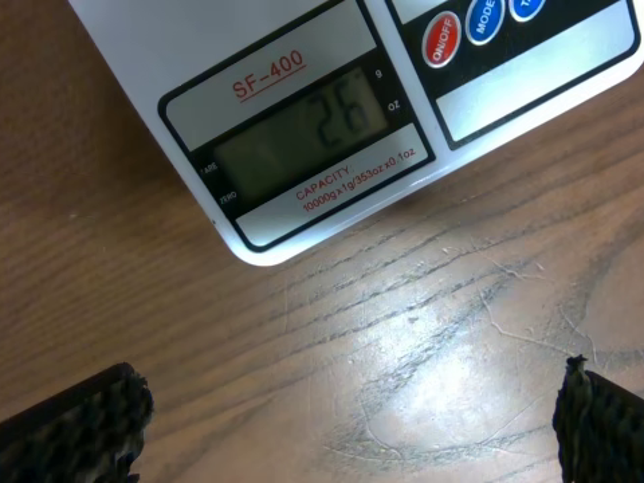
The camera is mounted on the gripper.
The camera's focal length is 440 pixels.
Express, in the camera's frame, the shift needed to bring the display at x=282, y=148 to the location of the scale at x=315, y=102: left/right, up/down, forward/back. A rough figure will do.
Answer:
11 millimetres right, 13 millimetres up and 3 millimetres back
Looking at the gripper camera image, is the display narrower than 9 millimetres?
Answer:
No
